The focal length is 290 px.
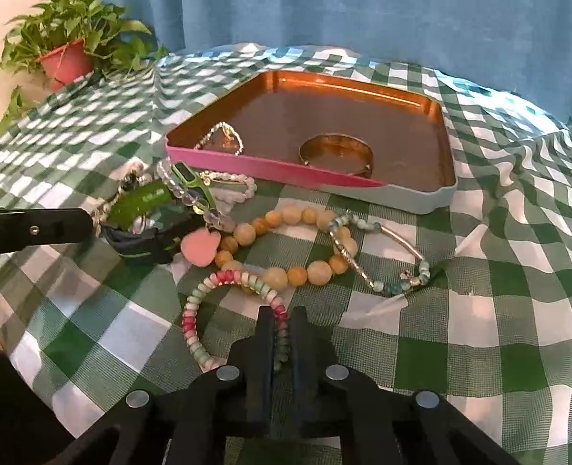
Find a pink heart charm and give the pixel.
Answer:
[199,247]

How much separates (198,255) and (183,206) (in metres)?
0.027

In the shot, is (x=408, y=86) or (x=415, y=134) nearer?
(x=415, y=134)

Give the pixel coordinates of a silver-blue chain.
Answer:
(381,259)

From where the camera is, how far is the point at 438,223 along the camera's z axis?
0.175 meters

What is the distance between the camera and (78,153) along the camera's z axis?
0.279m

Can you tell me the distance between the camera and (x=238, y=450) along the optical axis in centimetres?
8.9

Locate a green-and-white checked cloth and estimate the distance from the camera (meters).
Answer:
[500,321], 0.120 meters

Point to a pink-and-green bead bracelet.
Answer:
[202,302]

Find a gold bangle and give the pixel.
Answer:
[335, 149]

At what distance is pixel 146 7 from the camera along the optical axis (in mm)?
512

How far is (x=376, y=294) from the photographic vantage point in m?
0.142

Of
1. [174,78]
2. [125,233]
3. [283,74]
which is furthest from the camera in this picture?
[174,78]

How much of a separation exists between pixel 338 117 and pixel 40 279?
32.0 centimetres

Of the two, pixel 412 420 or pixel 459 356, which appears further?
pixel 459 356

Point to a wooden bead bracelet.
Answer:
[285, 250]

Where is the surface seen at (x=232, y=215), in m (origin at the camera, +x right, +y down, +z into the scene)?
(-0.034, -0.011, 0.188)

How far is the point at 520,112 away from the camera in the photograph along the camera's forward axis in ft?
1.306

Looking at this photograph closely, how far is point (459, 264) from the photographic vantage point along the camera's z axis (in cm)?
14.9

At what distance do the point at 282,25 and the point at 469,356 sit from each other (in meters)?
0.626

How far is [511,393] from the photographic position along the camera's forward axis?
0.089m

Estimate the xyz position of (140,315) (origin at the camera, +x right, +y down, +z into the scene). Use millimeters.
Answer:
(-76, 43, 135)

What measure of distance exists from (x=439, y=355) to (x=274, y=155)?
196mm
